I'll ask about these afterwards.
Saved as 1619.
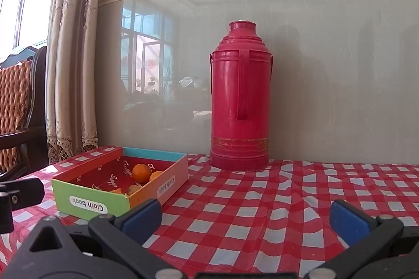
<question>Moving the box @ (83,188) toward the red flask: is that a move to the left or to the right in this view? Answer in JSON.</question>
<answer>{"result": "right"}</answer>
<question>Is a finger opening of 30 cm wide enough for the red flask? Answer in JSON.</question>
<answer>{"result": true}</answer>
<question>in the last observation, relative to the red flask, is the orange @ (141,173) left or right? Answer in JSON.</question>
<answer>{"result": "left"}</answer>
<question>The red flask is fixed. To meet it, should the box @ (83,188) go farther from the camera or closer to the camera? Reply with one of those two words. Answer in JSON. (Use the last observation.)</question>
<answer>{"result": "farther"}</answer>
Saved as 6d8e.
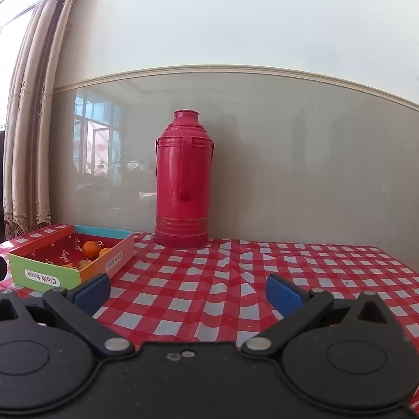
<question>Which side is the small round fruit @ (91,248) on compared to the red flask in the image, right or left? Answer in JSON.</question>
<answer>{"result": "left"}</answer>
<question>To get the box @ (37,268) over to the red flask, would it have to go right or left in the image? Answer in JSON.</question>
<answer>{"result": "right"}</answer>
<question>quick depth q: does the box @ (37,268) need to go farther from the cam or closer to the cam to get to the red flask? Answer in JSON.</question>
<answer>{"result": "farther"}</answer>
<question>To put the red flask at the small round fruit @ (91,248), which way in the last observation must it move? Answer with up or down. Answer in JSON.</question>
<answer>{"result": "down"}</answer>
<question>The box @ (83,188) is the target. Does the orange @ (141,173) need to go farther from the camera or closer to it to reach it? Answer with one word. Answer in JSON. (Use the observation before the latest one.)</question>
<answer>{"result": "closer"}</answer>
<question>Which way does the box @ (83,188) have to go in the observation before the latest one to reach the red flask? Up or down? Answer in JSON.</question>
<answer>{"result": "up"}</answer>
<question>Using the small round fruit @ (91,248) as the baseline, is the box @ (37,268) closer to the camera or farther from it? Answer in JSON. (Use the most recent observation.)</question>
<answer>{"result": "closer"}</answer>
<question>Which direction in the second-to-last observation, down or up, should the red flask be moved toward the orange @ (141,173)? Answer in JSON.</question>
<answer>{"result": "down"}</answer>
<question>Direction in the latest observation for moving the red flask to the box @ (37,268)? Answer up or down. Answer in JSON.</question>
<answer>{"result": "down"}</answer>
